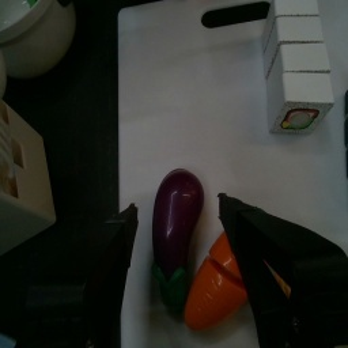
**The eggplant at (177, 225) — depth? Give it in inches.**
6.2 in

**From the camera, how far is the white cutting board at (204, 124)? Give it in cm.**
20.6 cm

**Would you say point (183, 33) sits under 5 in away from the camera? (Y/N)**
N

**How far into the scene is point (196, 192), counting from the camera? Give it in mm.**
166 mm

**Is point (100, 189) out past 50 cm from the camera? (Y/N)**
N

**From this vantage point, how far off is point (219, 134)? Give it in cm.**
20.2 cm

